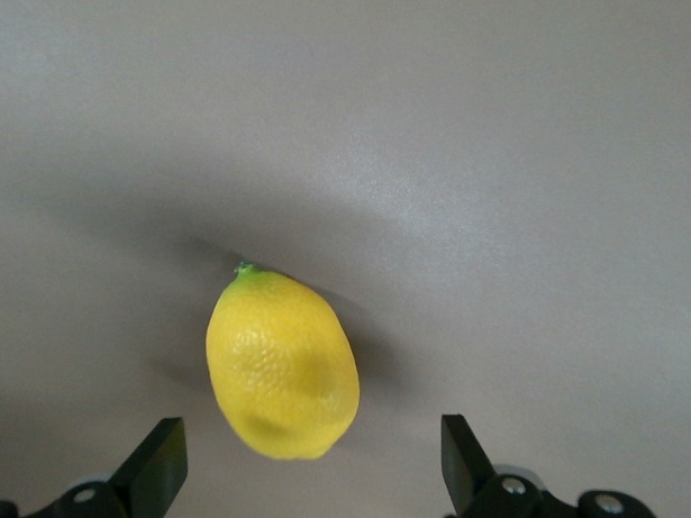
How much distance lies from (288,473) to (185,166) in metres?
0.17

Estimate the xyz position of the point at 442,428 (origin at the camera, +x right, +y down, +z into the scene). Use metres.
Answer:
(0.032, 0.056, 0.143)

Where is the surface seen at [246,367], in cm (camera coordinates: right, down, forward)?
(-4.0, 4.5, 17.7)

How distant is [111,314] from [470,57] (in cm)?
22.3

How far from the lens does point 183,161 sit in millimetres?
217

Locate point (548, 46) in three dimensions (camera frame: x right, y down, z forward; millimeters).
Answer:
(101, -106, 216)

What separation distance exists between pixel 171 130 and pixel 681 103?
10.13 inches

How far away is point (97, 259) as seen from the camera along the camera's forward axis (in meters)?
0.22

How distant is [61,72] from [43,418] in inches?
6.99

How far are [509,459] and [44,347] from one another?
254 millimetres

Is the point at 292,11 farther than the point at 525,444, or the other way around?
the point at 525,444

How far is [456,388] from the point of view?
0.754ft

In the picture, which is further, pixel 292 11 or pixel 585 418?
pixel 585 418

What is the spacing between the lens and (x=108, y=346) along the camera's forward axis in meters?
0.22

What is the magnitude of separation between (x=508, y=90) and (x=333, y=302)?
13.9cm

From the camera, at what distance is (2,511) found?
96 mm

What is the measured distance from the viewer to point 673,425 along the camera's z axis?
0.23m

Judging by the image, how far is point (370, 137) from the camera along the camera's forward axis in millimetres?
218

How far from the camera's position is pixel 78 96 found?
213 mm

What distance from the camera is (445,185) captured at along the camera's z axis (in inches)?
8.70
